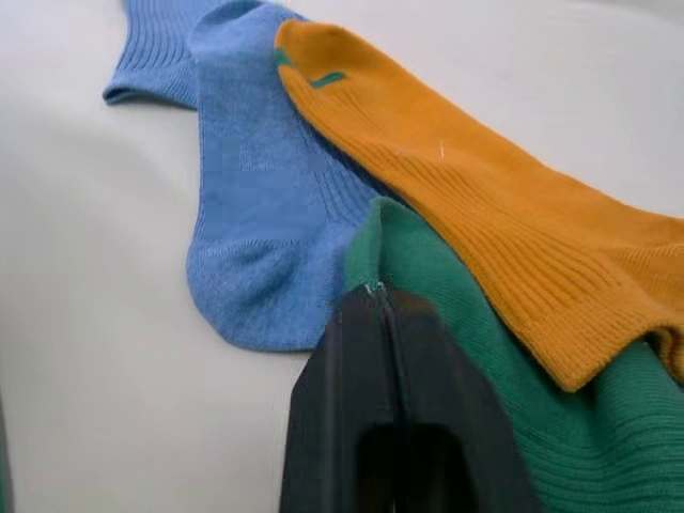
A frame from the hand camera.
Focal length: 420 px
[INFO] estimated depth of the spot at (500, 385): 10.5 cm.
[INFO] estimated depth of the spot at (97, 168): 15.6 cm.
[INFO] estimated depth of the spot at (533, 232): 13.7 cm.
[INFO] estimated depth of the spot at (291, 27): 18.7 cm.
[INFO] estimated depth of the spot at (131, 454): 9.8 cm.
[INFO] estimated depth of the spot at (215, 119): 16.4 cm.
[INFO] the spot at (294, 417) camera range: 6.5 cm.
